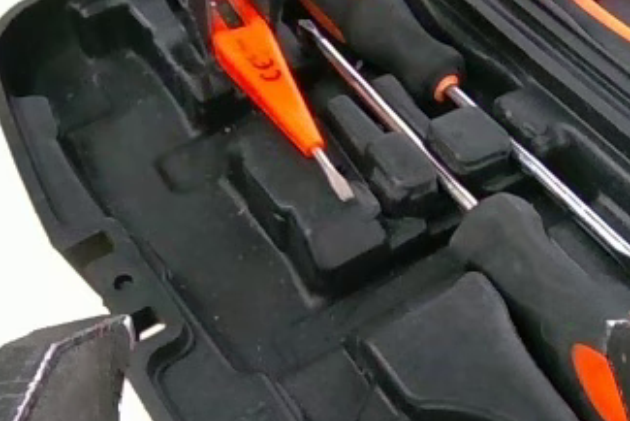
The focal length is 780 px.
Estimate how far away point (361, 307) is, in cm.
20.5
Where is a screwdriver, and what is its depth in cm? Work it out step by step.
Pixel: (563, 313)
Edges: (456, 259), (528, 203)
Size in pixels = √((528 - 456)² + (259 - 203)²) = 91 px
True size ≈ 2.2 cm
Distance = focal length × true size / size in pixels = 780 × 2.2 / 91 = 18.9 cm
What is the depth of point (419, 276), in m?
0.208
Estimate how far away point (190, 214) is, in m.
0.227
